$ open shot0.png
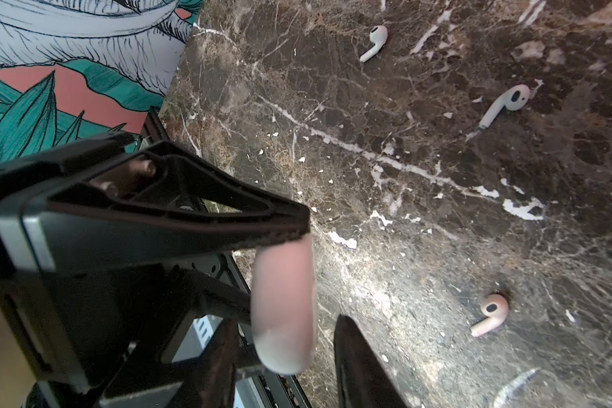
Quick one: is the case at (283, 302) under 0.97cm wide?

No.

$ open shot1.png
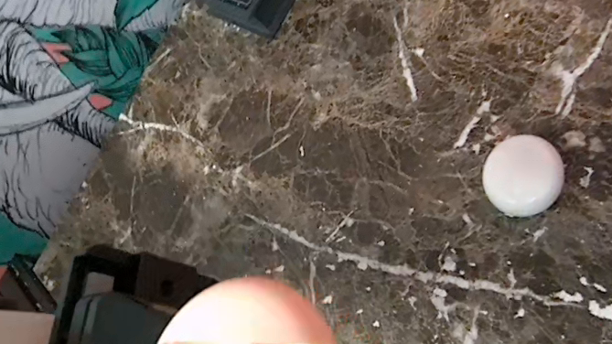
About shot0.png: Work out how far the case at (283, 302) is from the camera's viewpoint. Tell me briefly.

Looking through the camera, the case at (283, 302) is about 8.3cm away.

